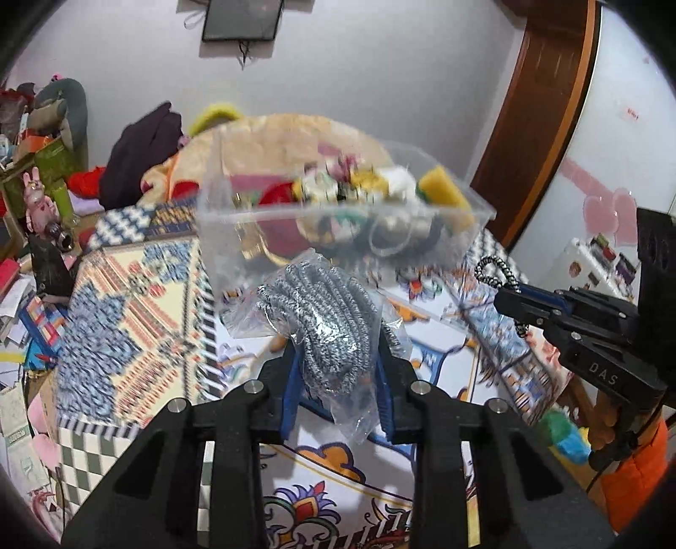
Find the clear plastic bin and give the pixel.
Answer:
(338, 219)

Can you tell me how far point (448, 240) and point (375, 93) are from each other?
1.65m

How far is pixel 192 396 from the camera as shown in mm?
129

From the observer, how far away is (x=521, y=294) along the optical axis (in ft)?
0.49

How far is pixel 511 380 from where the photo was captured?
0.17 meters

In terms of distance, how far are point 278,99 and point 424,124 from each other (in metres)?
1.10

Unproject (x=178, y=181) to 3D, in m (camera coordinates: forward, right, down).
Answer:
(0.523, -0.393, -0.224)

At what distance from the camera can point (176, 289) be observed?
0.18 metres

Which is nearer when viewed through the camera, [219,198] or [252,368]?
[252,368]

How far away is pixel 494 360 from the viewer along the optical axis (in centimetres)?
18.8

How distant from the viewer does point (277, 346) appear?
0.17m

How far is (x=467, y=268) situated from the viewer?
27.4 centimetres

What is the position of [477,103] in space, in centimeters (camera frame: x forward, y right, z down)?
(162.3, 117.2, -143.7)

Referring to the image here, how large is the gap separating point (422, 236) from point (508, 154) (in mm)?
2261

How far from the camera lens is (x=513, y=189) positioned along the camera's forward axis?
5.711 feet

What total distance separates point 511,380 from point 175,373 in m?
0.26

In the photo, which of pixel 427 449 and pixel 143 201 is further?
pixel 143 201

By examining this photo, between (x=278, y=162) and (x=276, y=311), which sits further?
(x=278, y=162)
